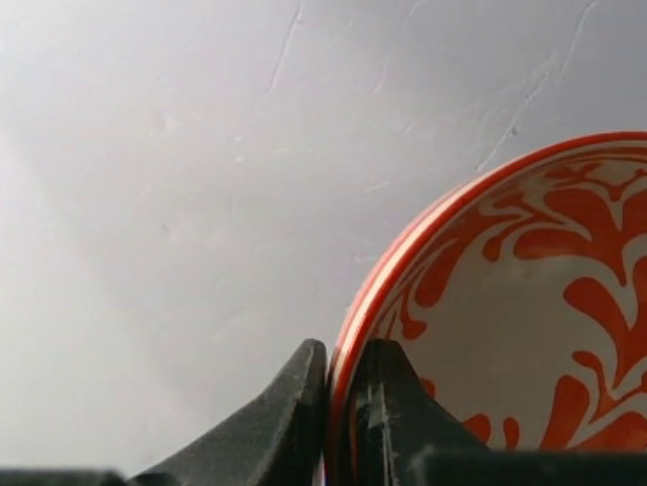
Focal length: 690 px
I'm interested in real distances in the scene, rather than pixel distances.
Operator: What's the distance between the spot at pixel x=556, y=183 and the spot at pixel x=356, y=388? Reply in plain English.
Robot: The actual distance between the spot at pixel x=556, y=183 and the spot at pixel x=356, y=388 is close to 0.065 m.
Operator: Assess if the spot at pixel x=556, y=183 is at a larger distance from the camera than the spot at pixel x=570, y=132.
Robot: No
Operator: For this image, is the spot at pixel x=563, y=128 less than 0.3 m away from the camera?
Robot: No
